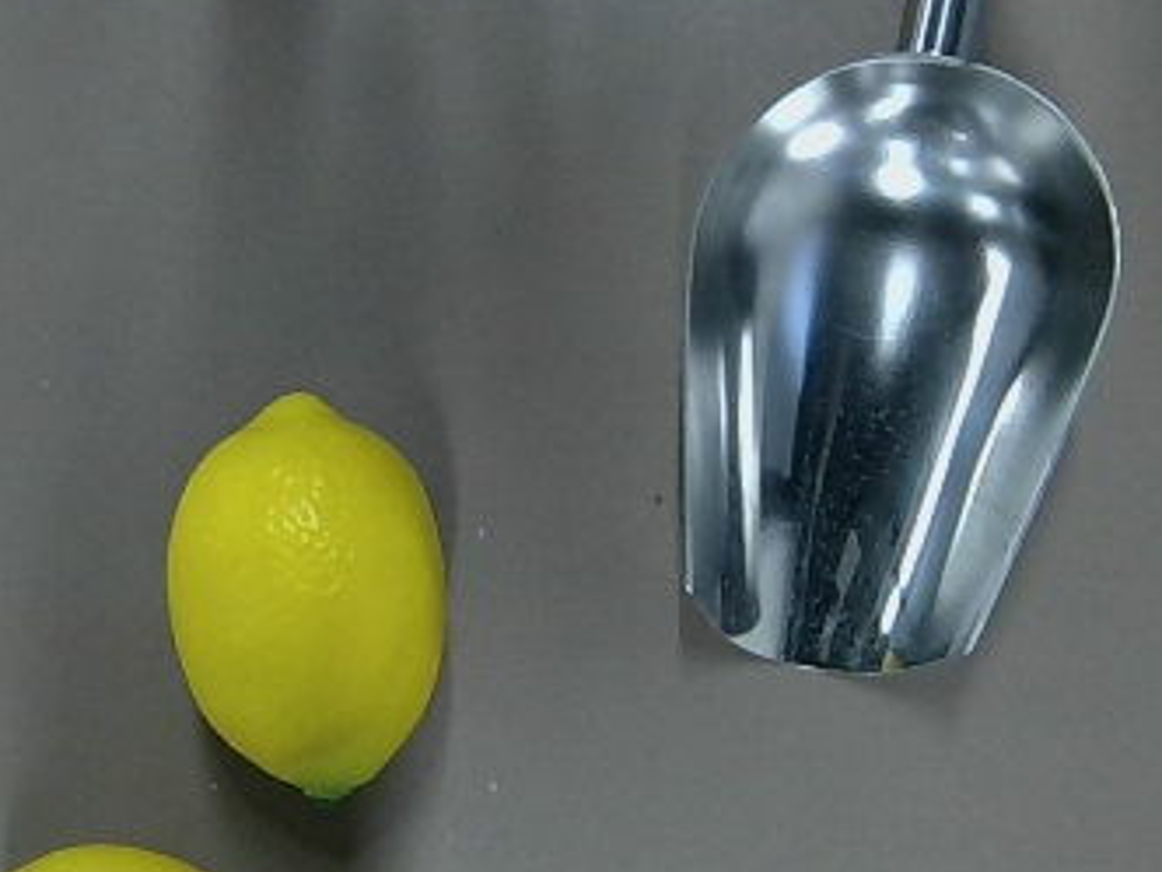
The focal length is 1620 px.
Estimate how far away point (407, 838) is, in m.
0.407
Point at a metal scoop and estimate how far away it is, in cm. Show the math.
Position in the image: (901, 404)
Edges: (759, 118), (1118, 225)
Apparent size = √((1118 − 759)² + (225 − 118)²) = 375 px
Real size ≈ 8.5 cm
Distance = focal length × real size ÷ apparent size = 1620 × 8.5 ÷ 375 = 36.7 cm
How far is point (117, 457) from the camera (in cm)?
42.3
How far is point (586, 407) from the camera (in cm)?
41.6
